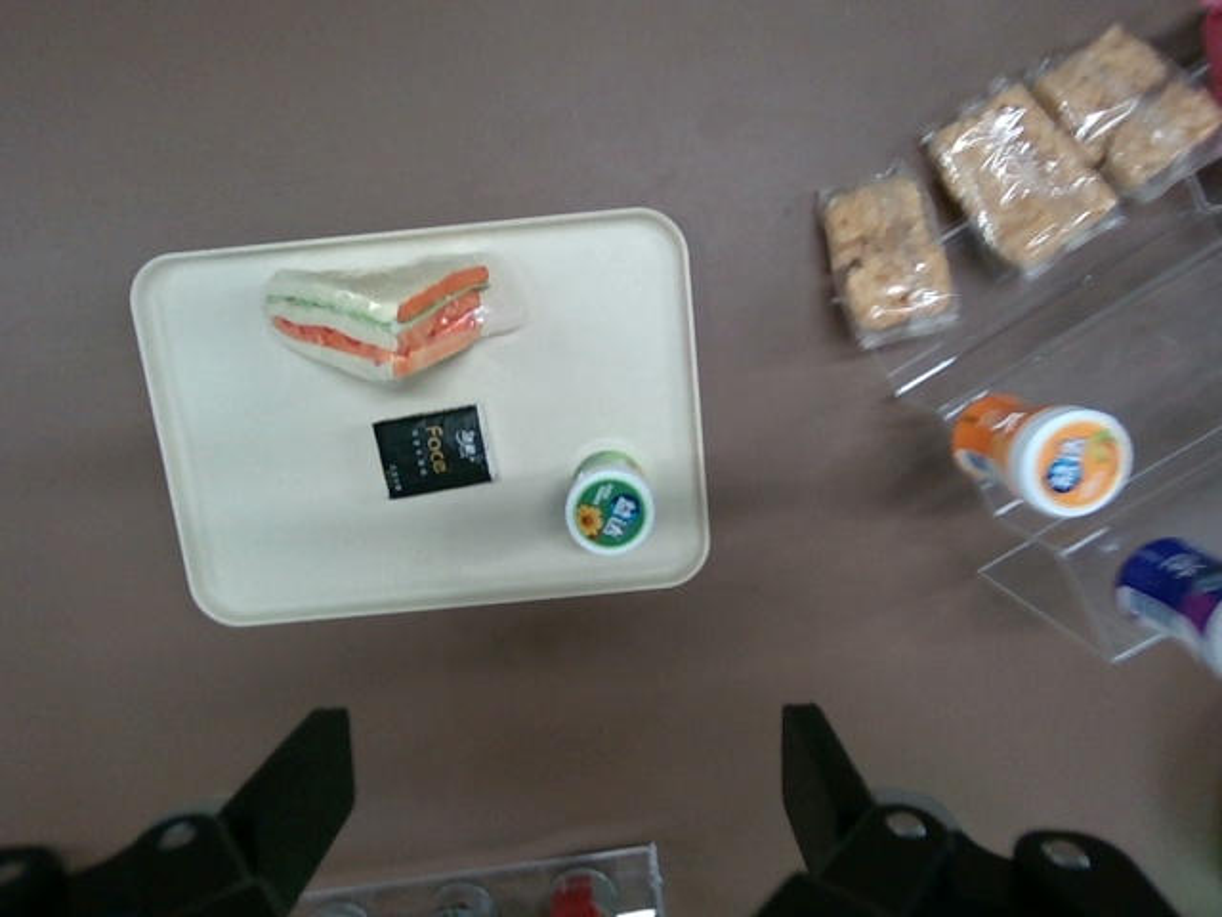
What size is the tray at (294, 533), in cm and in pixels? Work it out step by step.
True size ≈ 38.4 cm
Opposite edges: (160, 444), (698, 393)
Size in pixels = √((698 − 160)² + (444 − 393)²) = 540 px
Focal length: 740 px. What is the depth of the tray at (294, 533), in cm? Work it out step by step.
Distance from the camera = focal length × true size / size in pixels = 740 × 38.4 / 540 = 52.6 cm
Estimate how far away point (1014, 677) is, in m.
0.564
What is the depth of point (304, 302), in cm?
45.3
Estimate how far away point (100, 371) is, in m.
0.512
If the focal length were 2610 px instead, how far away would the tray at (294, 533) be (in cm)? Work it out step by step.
Distance from the camera = focal length × true size / size in pixels = 2610 × 38.4 / 540 = 185.6 cm
